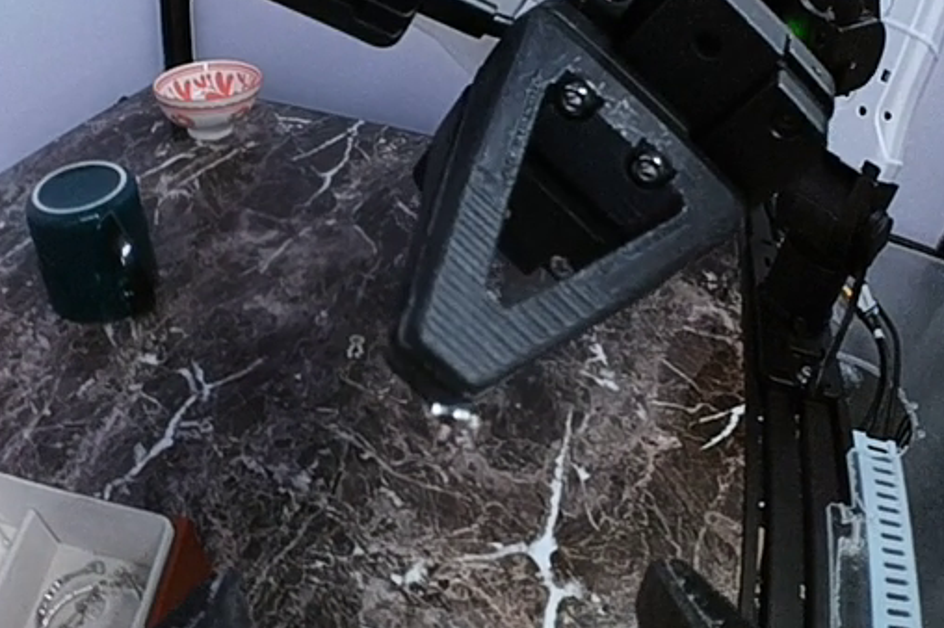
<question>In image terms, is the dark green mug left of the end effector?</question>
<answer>Yes</answer>
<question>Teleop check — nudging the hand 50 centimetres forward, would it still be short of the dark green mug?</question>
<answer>No</answer>
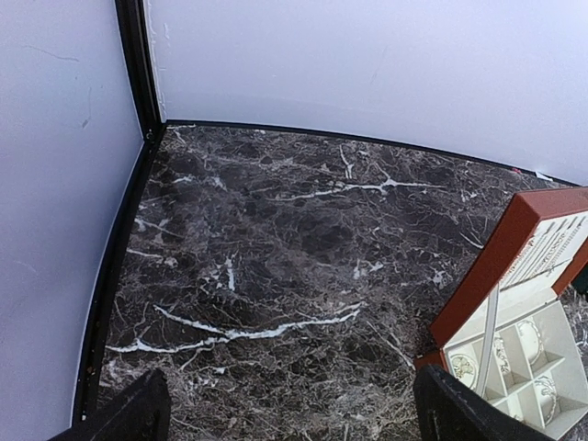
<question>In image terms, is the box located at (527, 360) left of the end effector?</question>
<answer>No</answer>
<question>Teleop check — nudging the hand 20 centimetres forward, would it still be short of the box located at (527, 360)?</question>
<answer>No</answer>
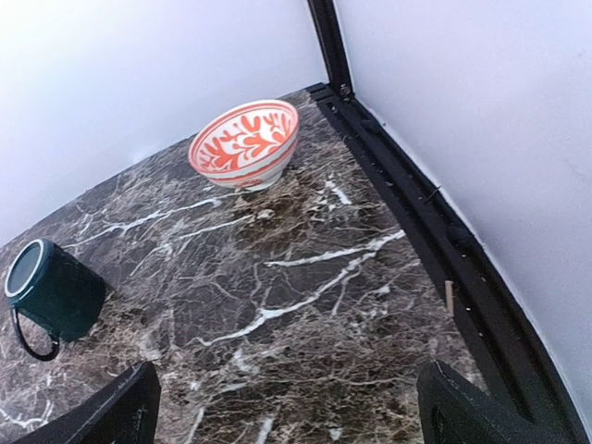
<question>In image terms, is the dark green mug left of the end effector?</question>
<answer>Yes</answer>
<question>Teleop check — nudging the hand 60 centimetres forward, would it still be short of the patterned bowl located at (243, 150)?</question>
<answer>No</answer>
